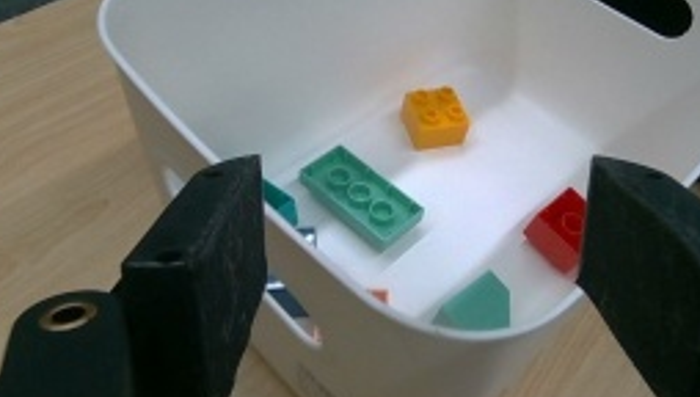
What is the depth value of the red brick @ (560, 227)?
30.3 centimetres.

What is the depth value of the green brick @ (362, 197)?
32.4 centimetres.

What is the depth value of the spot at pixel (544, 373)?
28.8 centimetres.

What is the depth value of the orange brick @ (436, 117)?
34.8 centimetres.

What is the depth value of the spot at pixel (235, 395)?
27.1 centimetres.

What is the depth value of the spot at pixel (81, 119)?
36.2 centimetres.

